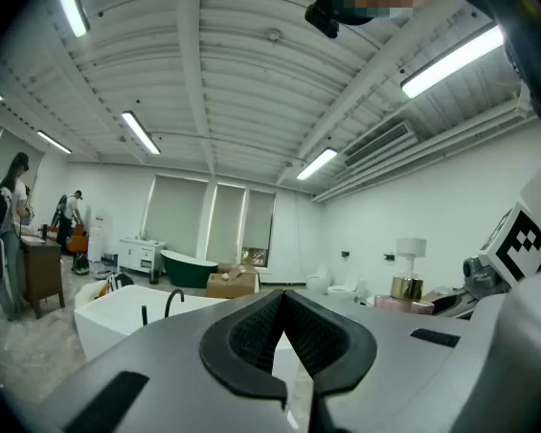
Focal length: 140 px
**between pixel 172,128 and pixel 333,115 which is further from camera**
pixel 172,128

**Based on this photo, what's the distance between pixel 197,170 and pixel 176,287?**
2.59 metres

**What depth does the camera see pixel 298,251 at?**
3.72 metres

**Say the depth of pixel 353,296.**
2.00 metres

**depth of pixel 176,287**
2.32 metres

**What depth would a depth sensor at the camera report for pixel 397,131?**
1.32 metres

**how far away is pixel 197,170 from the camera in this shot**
3.17 metres

